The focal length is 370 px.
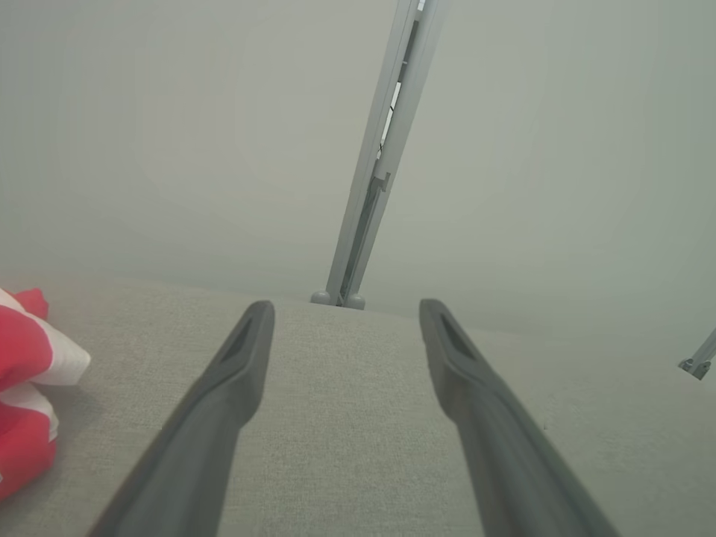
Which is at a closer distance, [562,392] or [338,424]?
[338,424]

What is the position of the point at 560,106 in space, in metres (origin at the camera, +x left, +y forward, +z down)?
(-0.364, 0.665, -0.292)

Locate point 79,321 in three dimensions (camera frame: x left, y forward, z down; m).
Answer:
(0.252, 0.320, 0.047)

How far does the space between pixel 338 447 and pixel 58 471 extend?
17.3 cm

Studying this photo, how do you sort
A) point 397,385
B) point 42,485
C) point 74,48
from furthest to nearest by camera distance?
point 74,48, point 397,385, point 42,485

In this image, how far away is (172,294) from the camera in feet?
1.32

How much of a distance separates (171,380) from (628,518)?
14.88 inches

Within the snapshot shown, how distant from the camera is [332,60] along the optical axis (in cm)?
58.7

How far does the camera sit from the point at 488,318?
0.85m

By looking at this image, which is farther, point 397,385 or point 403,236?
point 403,236

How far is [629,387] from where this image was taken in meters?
0.49

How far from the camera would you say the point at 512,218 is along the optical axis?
0.75 m

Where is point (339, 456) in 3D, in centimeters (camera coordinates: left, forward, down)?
(1.3, 25.6, 13.5)

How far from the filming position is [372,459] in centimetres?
26.2

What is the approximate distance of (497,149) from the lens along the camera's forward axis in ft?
2.26

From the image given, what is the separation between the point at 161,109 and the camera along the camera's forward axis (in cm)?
58.0

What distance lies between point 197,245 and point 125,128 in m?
0.22

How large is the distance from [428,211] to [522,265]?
0.26 metres

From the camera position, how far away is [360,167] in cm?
66.8

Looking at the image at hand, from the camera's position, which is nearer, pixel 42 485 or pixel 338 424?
pixel 42 485

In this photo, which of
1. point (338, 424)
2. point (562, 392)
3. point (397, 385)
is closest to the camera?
point (338, 424)

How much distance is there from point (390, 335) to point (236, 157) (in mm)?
410

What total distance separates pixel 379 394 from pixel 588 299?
0.75 meters
